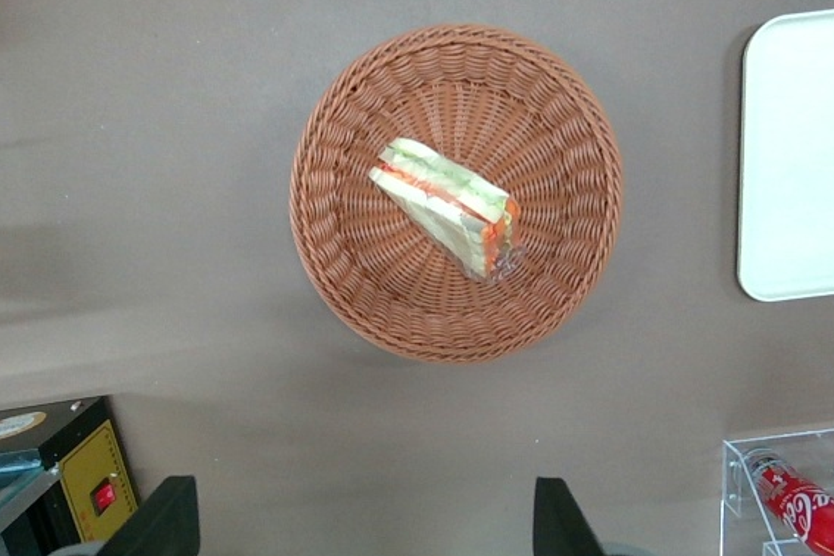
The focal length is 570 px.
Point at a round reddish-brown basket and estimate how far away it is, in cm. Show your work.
Position in the image: (336, 281)
Edge pixels: (455, 25), (455, 362)
Apparent size = 362 - 25 = 337 px
Actual size ≈ 29.1 cm
Distance = focal length * actual size / apparent size = 570 * 29.1 / 337 = 49.2 cm
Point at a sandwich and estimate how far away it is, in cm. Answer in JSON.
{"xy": [446, 206], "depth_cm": 44.9}
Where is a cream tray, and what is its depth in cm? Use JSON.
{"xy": [814, 164], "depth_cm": 54.7}
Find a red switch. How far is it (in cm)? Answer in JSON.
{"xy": [105, 499], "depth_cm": 55.9}
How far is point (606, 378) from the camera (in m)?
0.602
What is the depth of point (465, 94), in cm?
52.2
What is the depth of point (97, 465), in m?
0.558
